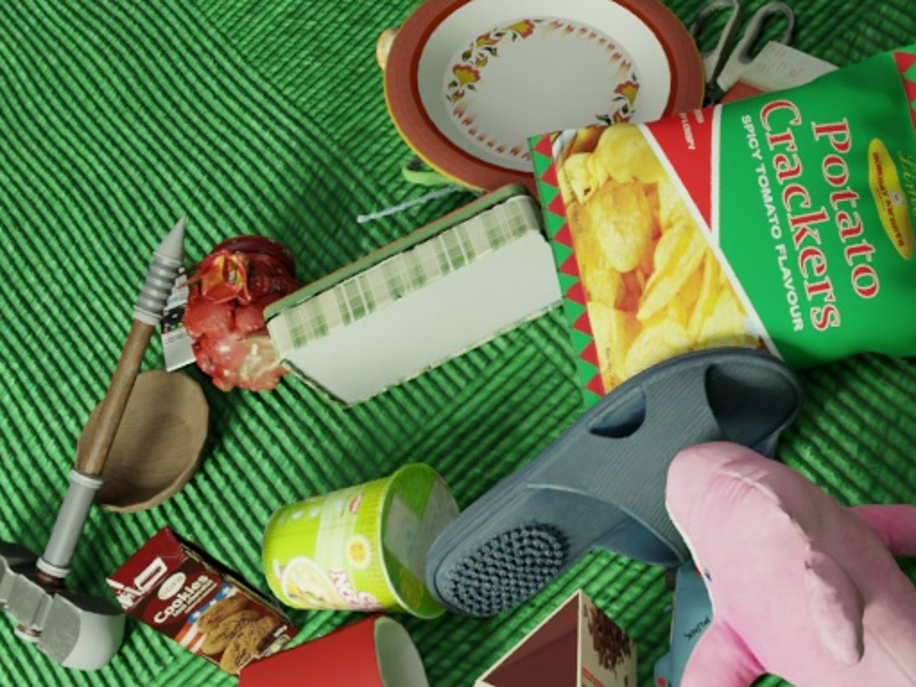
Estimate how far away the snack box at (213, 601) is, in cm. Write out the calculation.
Opposite edges: (131, 556), (271, 653)
Physical size across the view ~ 11.1 cm
Size in the image = sqrt((271 - 131)**2 + (653 - 556)**2) = 170 px
Focal length ~ 1640 px
Distance from the camera = focal length * physical size / size in the image = 1640 * 11.1 / 170 = 107.1 cm
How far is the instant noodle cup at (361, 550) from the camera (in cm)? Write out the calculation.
Opposite edges: (270, 519), (456, 517)
Physical size across the view ~ 12.1 cm
Size in the image = sqrt((456 - 270)**2 + (519 - 517)**2) = 186 px
Distance from the camera = focal length * physical size / size in the image = 1640 * 12.1 / 186 = 106.7 cm
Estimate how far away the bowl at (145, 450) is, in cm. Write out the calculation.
Opposite edges: (183, 372), (132, 512)
Physical size across the view ~ 11.2 cm
Size in the image = sqrt((183 - 132)**2 + (512 - 372)**2) = 149 px
Distance from the camera = focal length * physical size / size in the image = 1640 * 11.2 / 149 = 123.3 cm
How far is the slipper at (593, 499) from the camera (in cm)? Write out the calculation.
Opposite edges: (456, 615), (775, 358)
Physical size across the view ~ 24.7 cm
Size in the image = sqrt((775 - 456)**2 + (615 - 358)**2) = 410 px
Distance from the camera = focal length * physical size / size in the image = 1640 * 24.7 / 410 = 98.8 cm
